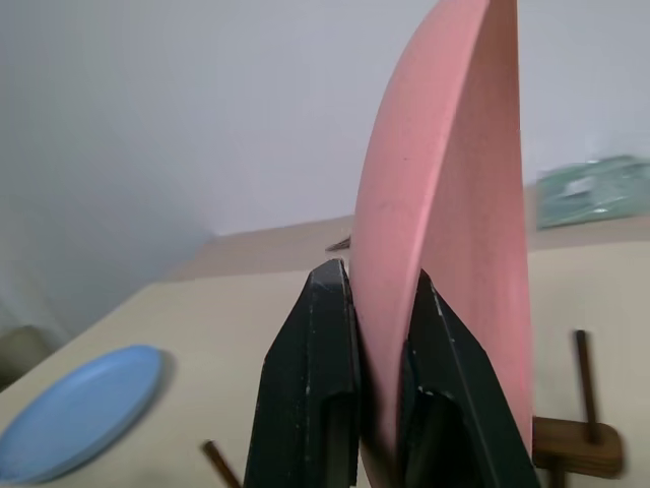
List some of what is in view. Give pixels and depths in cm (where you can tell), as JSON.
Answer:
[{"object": "pink plate", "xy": [446, 215]}, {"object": "rack", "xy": [575, 436], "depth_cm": 22.9}, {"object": "blue plate", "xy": [81, 421]}]

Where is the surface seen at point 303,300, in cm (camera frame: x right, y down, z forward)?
(-0.3, 1.0, 7.1)

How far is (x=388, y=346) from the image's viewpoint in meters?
0.062

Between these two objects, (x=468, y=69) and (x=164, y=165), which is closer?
(x=468, y=69)

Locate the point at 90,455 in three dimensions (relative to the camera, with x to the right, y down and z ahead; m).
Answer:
(-0.229, 0.212, 0.396)

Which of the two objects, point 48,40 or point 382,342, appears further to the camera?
point 48,40

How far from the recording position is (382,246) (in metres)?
0.065

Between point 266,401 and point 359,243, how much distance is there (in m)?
0.031

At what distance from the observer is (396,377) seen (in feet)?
0.202

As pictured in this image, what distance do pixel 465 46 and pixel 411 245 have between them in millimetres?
35

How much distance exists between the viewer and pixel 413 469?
6.0 cm

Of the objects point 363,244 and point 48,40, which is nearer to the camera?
point 363,244

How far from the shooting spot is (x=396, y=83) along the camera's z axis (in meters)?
0.076

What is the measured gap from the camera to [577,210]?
19.84 inches

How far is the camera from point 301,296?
0.238ft

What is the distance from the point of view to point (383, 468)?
0.063 m
